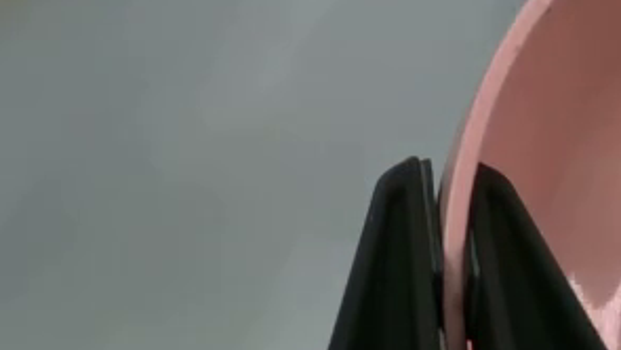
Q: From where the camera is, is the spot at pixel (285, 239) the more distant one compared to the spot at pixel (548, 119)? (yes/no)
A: yes
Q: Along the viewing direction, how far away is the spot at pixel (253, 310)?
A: 25.8 cm or so.
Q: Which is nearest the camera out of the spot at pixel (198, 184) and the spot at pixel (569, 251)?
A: It looks like the spot at pixel (569, 251) is nearer.
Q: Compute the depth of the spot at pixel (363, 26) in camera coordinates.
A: 22.6 cm from the camera.
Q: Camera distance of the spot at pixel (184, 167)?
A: Approximately 20.7 cm.
